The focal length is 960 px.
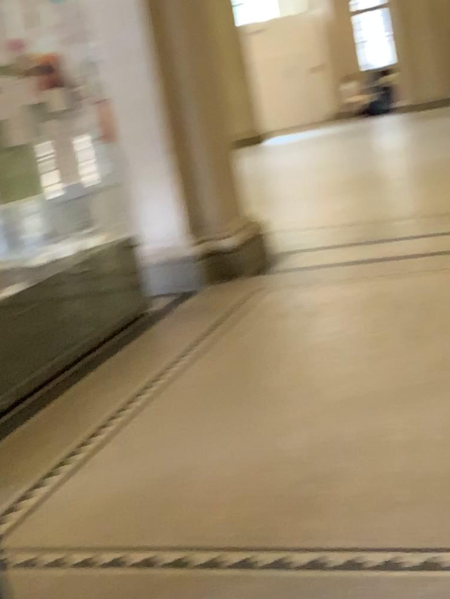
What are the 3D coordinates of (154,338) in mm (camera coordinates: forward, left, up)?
(4488, 329, -178)

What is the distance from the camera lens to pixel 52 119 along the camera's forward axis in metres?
4.46

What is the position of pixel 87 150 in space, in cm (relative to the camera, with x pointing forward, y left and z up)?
(483, 70, 76)

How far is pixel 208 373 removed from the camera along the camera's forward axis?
12.3 ft

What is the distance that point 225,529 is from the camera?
240 cm

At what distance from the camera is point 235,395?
11.2ft

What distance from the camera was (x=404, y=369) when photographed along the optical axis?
11.1 ft

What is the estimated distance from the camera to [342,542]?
223cm

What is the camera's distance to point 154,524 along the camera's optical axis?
2.49 metres

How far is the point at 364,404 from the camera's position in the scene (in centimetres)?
311

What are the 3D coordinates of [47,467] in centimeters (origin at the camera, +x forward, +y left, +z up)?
(303, 56, -52)

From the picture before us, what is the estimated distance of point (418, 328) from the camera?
383 cm
